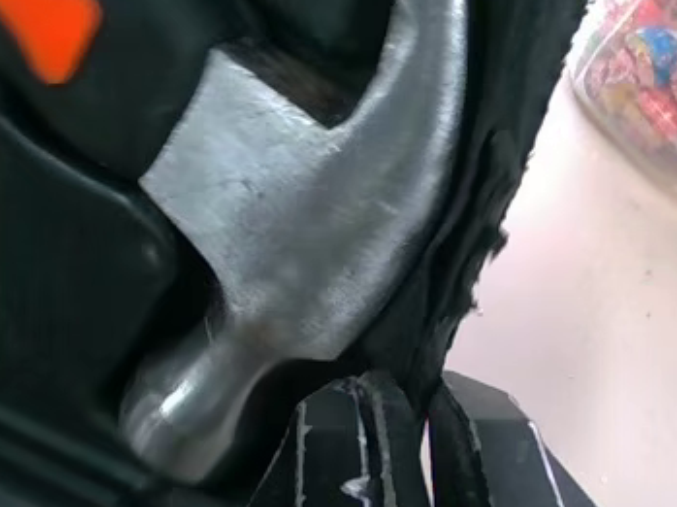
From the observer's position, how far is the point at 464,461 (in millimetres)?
73

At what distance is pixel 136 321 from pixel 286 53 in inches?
1.73

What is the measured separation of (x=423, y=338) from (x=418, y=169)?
22mm

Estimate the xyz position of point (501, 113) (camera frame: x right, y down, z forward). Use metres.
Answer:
(0.017, -0.014, 0.081)

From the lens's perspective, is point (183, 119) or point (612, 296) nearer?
point (183, 119)

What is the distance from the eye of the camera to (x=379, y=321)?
0.299ft

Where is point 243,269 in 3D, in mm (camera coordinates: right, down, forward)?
(-11, 2, 91)

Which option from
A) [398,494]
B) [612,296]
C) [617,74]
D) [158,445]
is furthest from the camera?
[617,74]

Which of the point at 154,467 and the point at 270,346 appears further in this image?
the point at 154,467

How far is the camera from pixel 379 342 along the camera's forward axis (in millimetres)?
92

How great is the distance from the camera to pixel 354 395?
8.2 cm

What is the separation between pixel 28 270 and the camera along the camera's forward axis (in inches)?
4.28

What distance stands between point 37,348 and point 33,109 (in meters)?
0.044

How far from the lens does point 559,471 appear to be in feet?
0.234

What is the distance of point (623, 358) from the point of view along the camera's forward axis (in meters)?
0.246

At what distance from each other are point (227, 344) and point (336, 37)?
4.1cm

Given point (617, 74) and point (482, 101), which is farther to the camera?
point (617, 74)

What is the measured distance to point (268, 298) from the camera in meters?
0.092

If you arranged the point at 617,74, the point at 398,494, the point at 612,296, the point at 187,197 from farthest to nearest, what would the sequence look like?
the point at 617,74 → the point at 612,296 → the point at 187,197 → the point at 398,494

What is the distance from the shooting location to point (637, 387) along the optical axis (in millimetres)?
239

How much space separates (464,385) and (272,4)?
4.6 centimetres

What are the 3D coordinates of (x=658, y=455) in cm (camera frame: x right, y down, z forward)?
(9.4, 5.9, 22.2)

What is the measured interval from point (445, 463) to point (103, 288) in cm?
5.4
